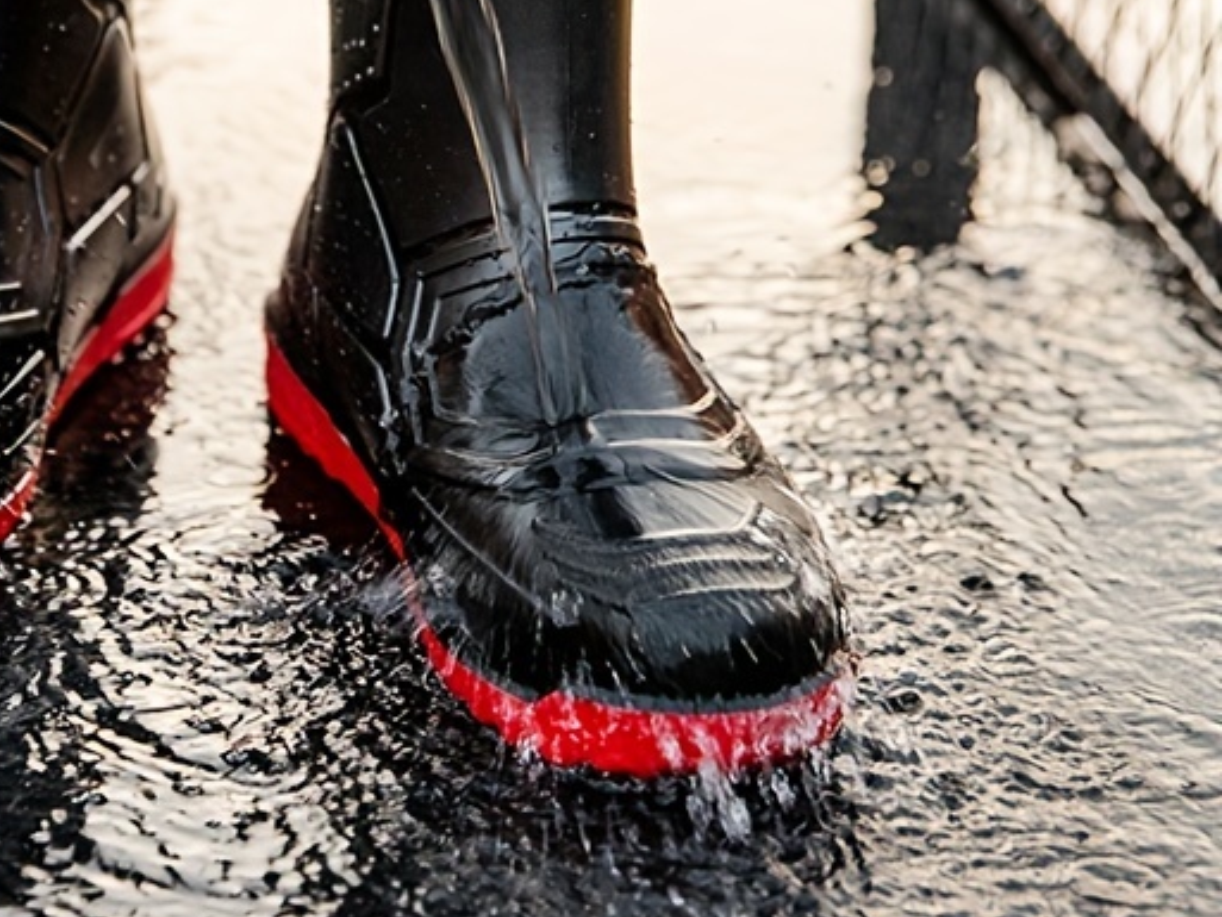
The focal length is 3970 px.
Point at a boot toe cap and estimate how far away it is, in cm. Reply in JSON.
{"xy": [637, 594], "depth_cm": 116.0}
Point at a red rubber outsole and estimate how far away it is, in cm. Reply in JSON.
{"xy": [563, 710], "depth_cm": 115.9}
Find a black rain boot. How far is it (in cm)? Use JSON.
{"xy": [434, 358], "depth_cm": 125.2}
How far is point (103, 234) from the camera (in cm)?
136.2
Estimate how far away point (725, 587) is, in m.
1.162
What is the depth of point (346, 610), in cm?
123.8
